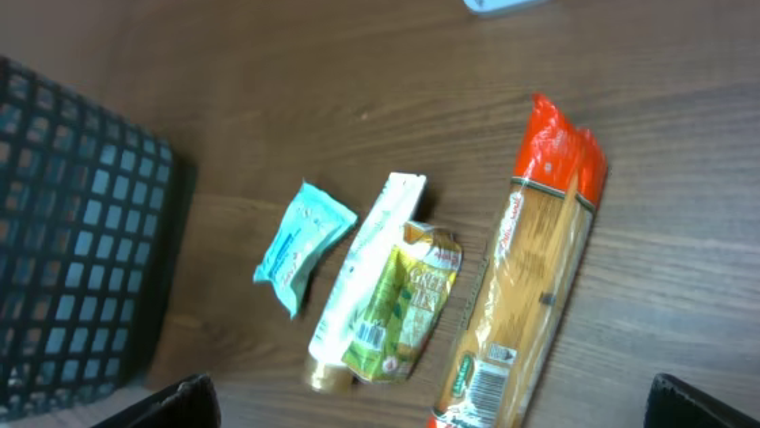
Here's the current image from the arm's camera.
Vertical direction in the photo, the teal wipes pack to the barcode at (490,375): down.
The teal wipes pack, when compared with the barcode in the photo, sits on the left.
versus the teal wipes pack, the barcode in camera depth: closer
